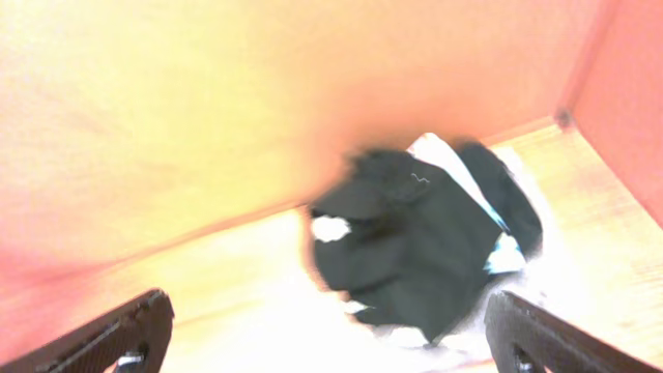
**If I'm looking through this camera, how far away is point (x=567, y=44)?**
464mm.

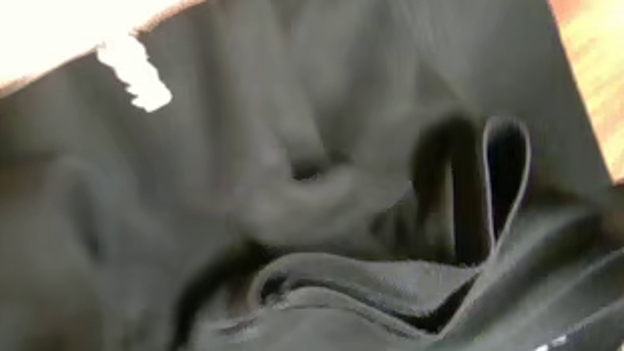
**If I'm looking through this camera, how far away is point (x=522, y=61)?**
279mm.

